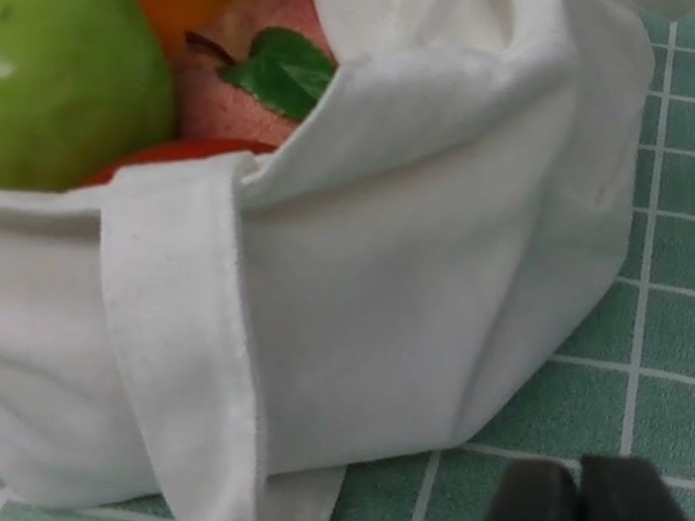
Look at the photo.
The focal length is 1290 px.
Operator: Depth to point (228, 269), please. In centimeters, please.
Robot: Roughly 21.8 cm.
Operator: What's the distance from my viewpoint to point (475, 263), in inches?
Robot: Roughly 10.5 in.
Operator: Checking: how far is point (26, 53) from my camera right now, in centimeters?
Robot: Roughly 29.1 cm.
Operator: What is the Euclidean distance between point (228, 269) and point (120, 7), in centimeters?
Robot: Roughly 11.4 cm.
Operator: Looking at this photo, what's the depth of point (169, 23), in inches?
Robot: Roughly 12.8 in.
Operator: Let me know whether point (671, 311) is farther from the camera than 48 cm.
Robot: No.
